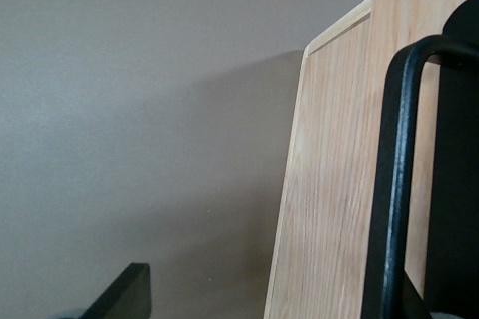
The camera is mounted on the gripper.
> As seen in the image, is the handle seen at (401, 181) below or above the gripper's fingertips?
Above
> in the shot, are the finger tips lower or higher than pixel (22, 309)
Higher
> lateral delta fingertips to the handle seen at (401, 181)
Right: 0.047m
